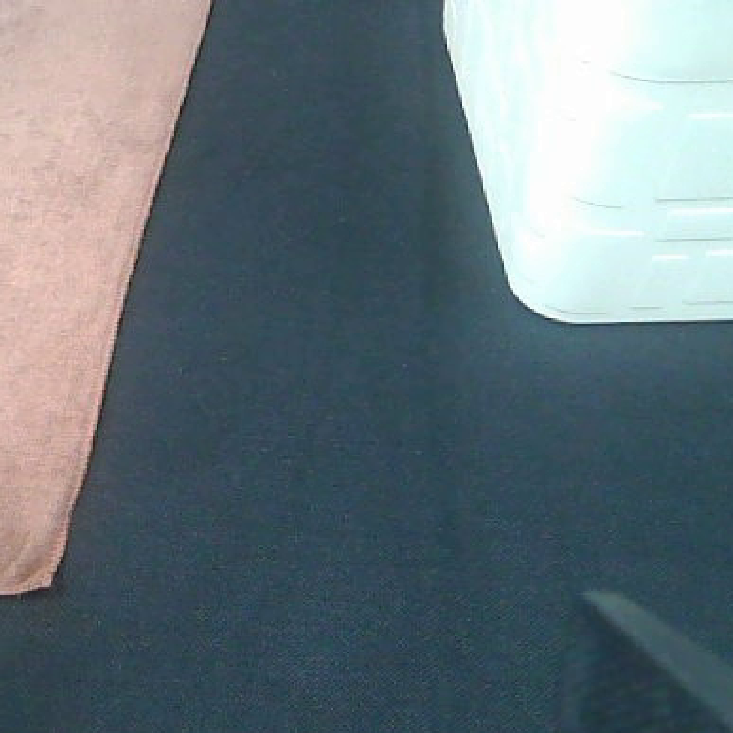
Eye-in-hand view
In which lateral direction, left or right, does the white bin at (667,143) sit relative to the gripper?
A. left
B. right
Answer: B
If the end effector travels 400 millimetres straight along where it's pointed, does it stop short of the white bin at (667,143)?
A. No
B. Yes
Answer: A
image from the wrist: is it up or down to get on the white bin at (667,143)
A. down
B. up
Answer: B
